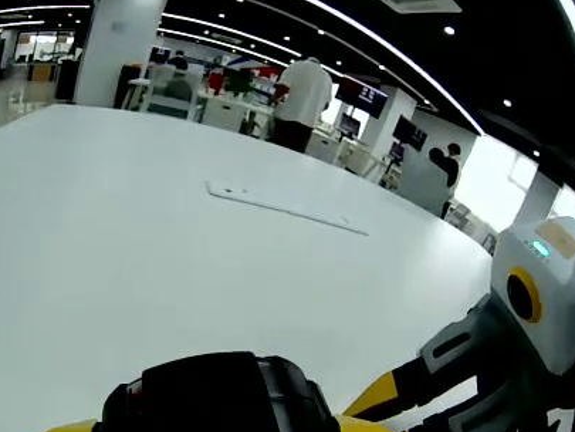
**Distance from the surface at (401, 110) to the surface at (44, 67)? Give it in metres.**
7.63 m

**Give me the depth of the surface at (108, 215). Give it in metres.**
0.27 m

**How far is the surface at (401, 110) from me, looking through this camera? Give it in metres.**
6.62 m

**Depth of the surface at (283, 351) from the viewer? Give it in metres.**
0.20 m

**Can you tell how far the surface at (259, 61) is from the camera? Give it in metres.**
6.39 m

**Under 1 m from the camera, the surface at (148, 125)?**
yes

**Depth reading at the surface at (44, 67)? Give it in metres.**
3.93 m

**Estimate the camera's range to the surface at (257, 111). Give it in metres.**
3.10 m

